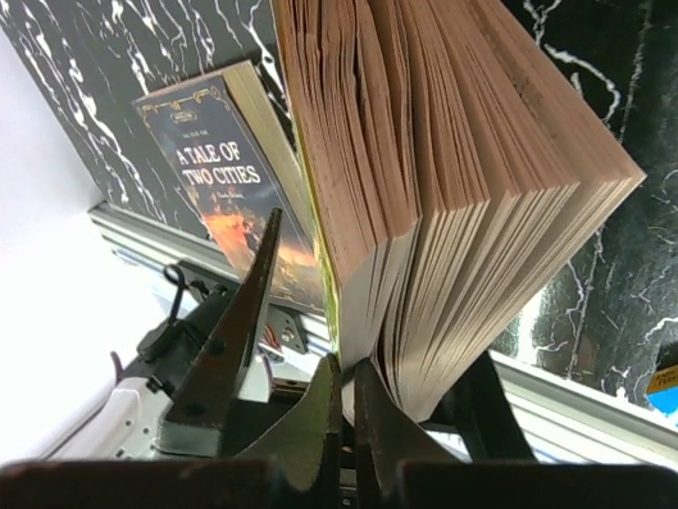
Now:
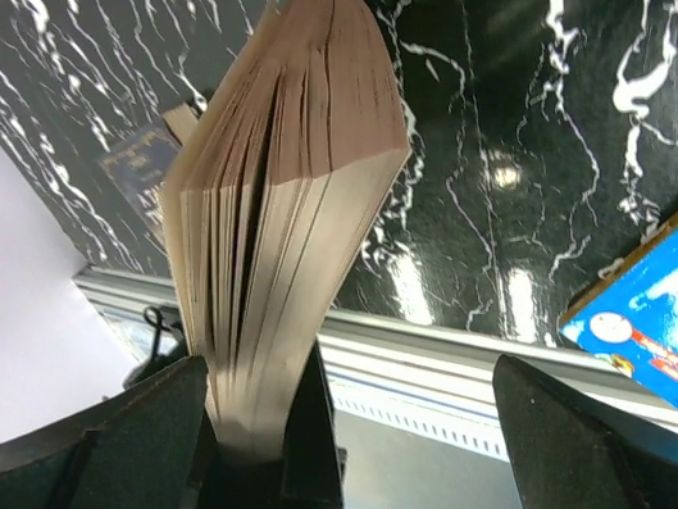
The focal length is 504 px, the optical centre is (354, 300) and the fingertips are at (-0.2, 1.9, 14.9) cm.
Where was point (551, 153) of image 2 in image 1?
out of view
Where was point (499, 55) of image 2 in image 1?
[675, 88]
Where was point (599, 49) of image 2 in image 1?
out of view
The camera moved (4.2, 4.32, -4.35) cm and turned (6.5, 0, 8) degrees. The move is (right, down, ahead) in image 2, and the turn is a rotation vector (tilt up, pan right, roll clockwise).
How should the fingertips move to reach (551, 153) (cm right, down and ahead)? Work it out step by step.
Same point in image 1: out of view, so can't triangulate
Depth ≈ 26.4 cm
Right of the camera = (x − centre x) × depth / focal length = (551 − 354) × 26.4 / 504 = 10.3 cm
Down from the camera = (y − centre y) × depth / focal length = (153 − 300) × 26.4 / 504 = -7.7 cm
From the fingertips = (right, down, depth) − fingertips = (10.3, -7.7, 26.4) − (-0.2, 1.9, 14.9) = (10.5, -9.6, 11.5) cm
Is that point where the fingertips would close? no
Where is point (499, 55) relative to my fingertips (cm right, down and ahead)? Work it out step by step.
Same point in image 1: (675, 88)
Lens distortion: small
Corrected for the turn = (675, 88) rotated by (-6.5, 0, -8) degrees = (634, 112)
Shift in x = 634 − 499 = 135 px
Pixels from centre = 634 − 354 = 280 px
Depth = (focal length × move right − pixels from centre × move ahead) / shift = (504 × 4.2 − 280 × (-4.35)) / 135 = (2116.8 − (-1218)) / 135 = 3334.8 / 135 = 24.7 cm
Right of the camera = (x − centre x) × depth / focal length = (499 − 354) × 24.7 / 504 = 7.1 cm
Down from the camera = (y − centre y) × depth / focal length = (55 − 300) × 24.7 / 504 = -12.0 cm
From the fingertips = (right, down, depth) − fingertips = (7.1, -12.0, 24.7) − (-0.2, 1.9, 14.9) = (7.3, -13.9, 9.8) cm
Is that point where the fingertips would close? no
